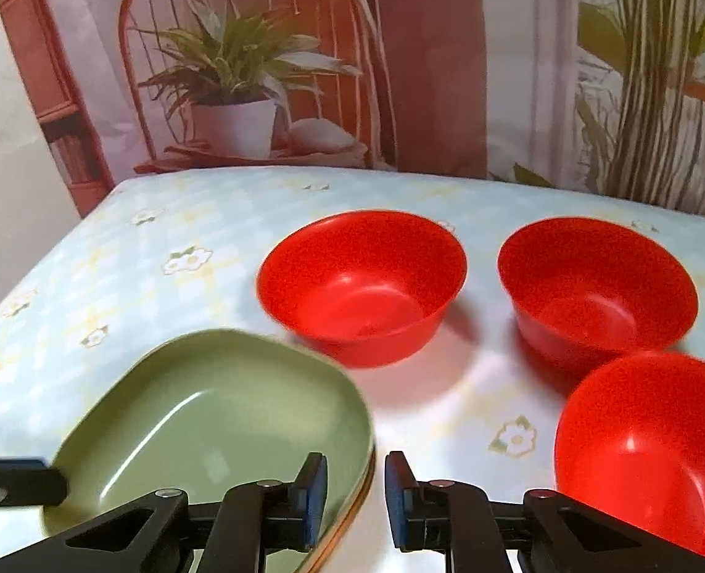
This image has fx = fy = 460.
The real-world distance between the surface at 105,222 and the surface at 544,413 is approximately 0.509 m.
Given the surface at 540,142 and the surface at 544,413, the farther one from the lens is the surface at 540,142.
The surface at 116,194 has a depth from the camera of 0.568 m.
Seen from the camera, the surface at 246,50 lies at a depth of 0.522 m.
The photo places the surface at 530,116 at a depth of 0.450 m.
